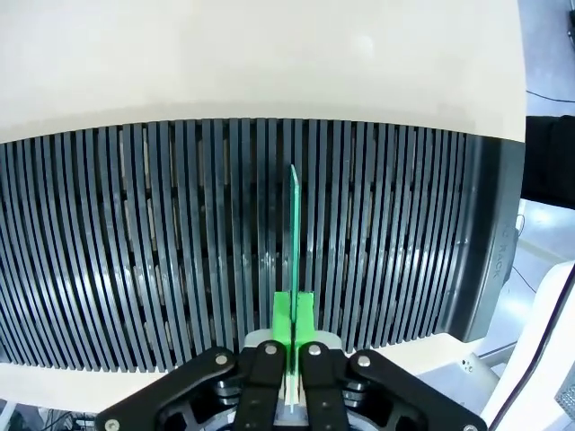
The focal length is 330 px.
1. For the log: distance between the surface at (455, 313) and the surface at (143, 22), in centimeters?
Approximately 33.5 cm.
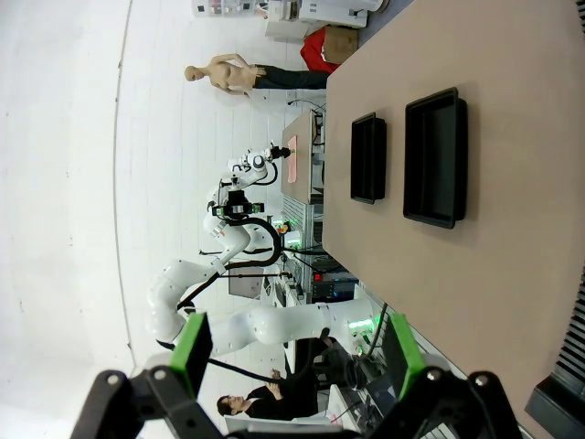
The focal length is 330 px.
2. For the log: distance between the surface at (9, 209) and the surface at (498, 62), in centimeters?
Approximately 409.2 cm.
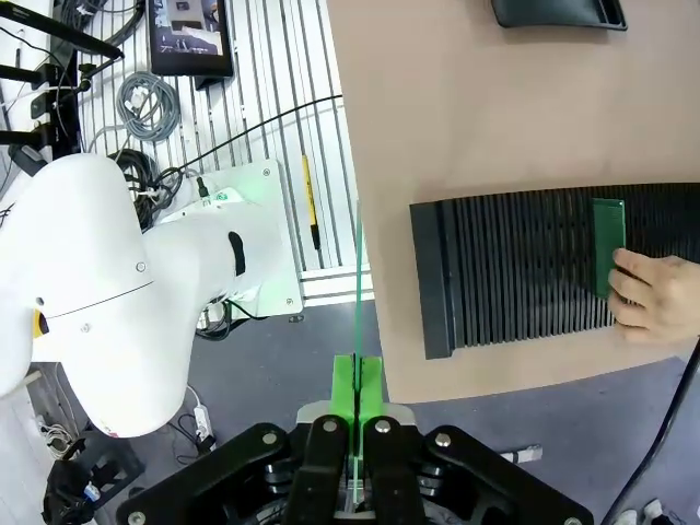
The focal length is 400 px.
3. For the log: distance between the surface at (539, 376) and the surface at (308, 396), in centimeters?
Approximately 118.8 cm.
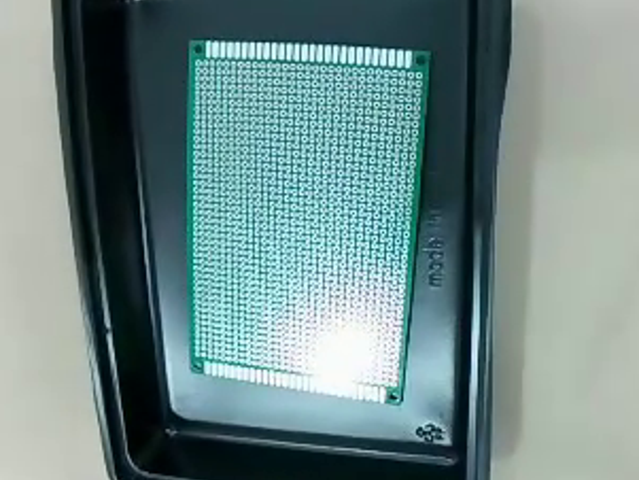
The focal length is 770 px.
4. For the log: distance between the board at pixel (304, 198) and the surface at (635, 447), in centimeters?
Approximately 14.3 cm.
